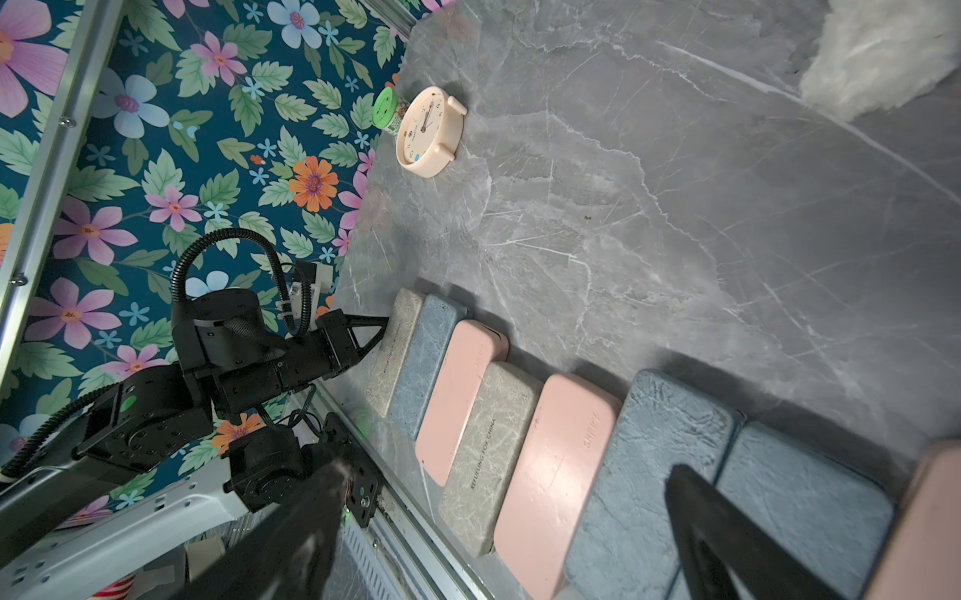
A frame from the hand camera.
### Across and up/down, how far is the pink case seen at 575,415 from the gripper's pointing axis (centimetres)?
right by 6.8 centimetres; down by 11.7 centimetres

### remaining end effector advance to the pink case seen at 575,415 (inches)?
5.6 inches

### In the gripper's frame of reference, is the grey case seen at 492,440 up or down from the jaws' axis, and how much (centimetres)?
down by 17.2 centimetres

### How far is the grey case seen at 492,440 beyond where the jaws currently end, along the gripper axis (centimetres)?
16.6 centimetres

